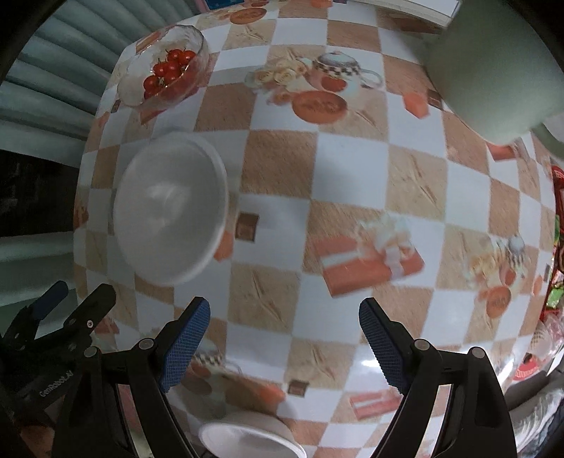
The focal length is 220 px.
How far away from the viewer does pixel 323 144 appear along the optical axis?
7.54 inches

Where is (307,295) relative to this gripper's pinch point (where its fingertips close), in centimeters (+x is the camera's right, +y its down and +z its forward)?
(2.2, 1.5, 6.5)

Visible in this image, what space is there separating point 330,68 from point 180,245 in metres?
0.242

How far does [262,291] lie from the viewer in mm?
201

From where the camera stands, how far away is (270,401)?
197 mm

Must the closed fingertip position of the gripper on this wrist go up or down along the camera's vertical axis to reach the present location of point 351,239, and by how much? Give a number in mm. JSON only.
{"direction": "up", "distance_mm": 37}

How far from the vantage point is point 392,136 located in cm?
17.9

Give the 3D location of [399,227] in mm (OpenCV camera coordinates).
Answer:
(109, -11, 180)

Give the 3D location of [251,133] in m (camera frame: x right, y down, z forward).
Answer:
(-0.032, -0.108, 0.200)

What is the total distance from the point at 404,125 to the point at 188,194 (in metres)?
0.234

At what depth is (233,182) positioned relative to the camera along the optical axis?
205 mm

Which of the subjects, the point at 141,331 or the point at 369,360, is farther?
the point at 141,331

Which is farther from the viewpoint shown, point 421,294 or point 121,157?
point 121,157

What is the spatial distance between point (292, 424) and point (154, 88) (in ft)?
1.469

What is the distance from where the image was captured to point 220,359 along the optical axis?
0.682ft

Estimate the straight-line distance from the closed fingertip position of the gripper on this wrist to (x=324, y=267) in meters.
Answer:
0.073

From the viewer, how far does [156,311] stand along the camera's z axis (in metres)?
0.223

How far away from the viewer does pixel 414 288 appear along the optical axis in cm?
17.6

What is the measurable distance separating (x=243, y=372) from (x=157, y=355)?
17.4 centimetres

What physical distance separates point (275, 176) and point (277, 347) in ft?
0.549

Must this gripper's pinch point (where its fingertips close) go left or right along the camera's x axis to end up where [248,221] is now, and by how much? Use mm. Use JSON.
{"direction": "left", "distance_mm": 33}

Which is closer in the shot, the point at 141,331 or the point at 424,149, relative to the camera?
the point at 424,149

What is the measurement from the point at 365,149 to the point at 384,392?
0.849ft

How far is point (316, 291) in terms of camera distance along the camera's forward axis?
192 mm

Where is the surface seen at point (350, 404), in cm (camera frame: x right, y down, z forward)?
(7.7, 18.5, 18.2)
